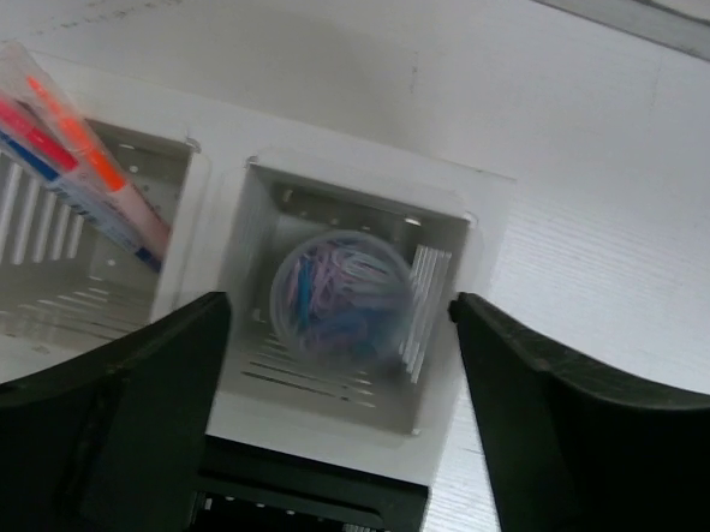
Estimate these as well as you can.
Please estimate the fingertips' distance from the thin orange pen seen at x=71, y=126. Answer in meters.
Approximately 0.100 m

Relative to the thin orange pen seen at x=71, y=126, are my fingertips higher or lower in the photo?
Lower

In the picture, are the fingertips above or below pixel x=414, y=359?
Above

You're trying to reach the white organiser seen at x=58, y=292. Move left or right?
Left

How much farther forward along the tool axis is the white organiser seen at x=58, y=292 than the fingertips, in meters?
Approximately 0.037 m

